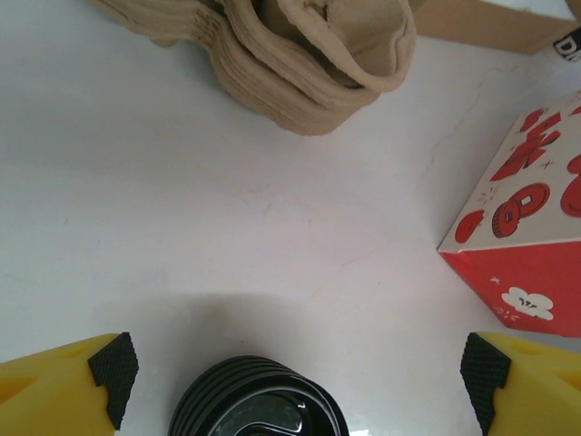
The cardboard napkin box seen at (513, 241) is the destination. Which way should the brown pulp cup carrier seen at (303, 63) be pushed: left or right?
Options: right | left
right
For reaching the cardboard napkin box seen at (513, 241), does the brown pulp cup carrier seen at (303, 63) go up or down in the picture?
Options: down | up
down
